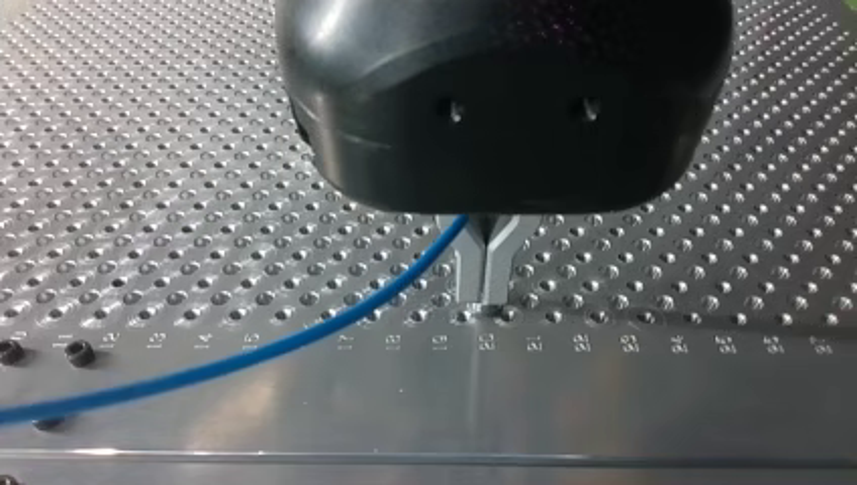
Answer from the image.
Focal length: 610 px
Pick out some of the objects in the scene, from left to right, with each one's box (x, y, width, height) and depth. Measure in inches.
black screw: [0, 340, 24, 26]; 9.8 in
black screw: [32, 418, 33, 14]; 9.0 in
black screw: [65, 340, 30, 28]; 9.8 in

